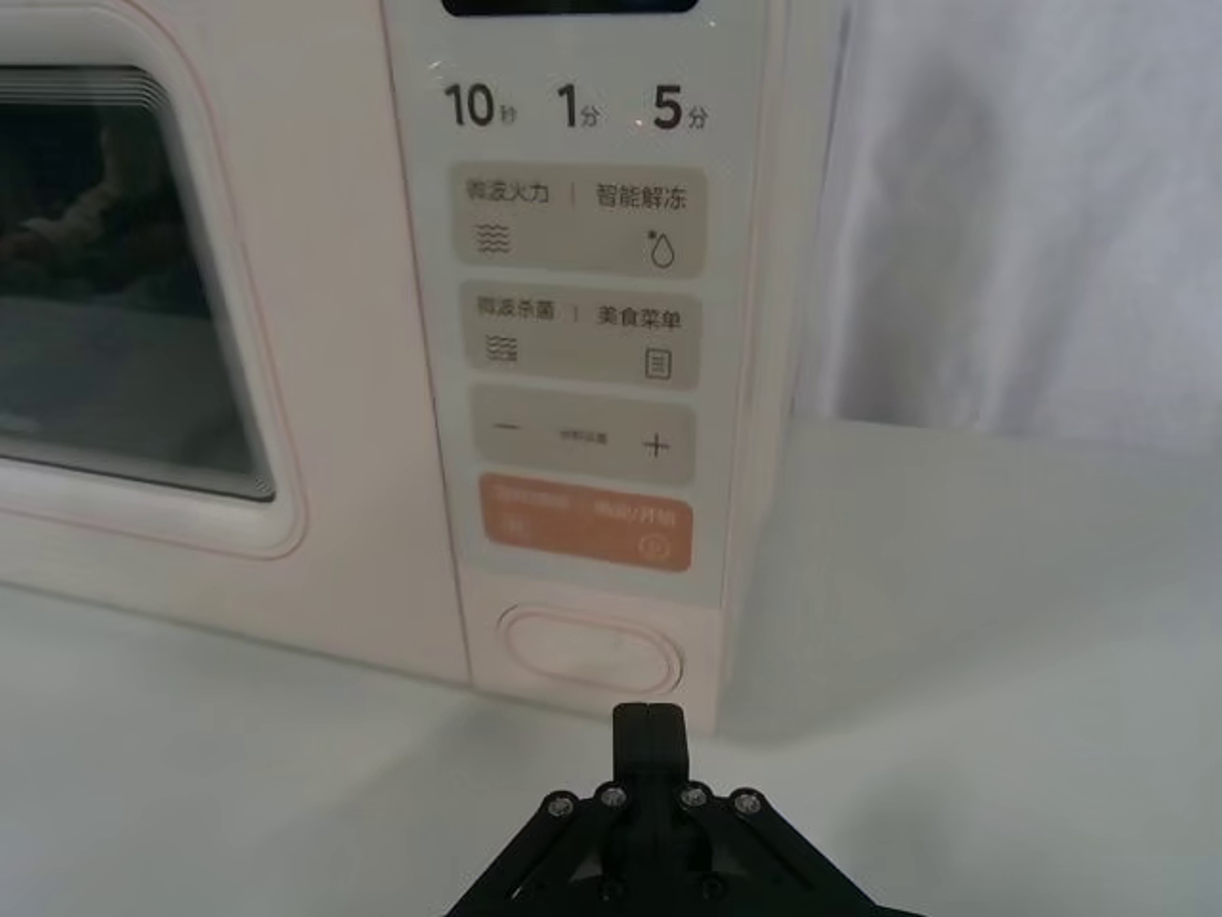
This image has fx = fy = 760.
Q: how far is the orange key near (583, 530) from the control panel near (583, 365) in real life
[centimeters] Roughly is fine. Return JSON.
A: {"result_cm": 5}
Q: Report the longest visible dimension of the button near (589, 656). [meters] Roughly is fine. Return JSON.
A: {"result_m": 0.06}
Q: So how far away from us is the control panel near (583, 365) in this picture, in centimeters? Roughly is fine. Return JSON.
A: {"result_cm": 18}
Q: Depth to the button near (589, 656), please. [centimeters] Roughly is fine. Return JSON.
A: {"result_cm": 23}
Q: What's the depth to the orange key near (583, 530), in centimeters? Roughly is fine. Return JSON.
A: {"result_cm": 20}
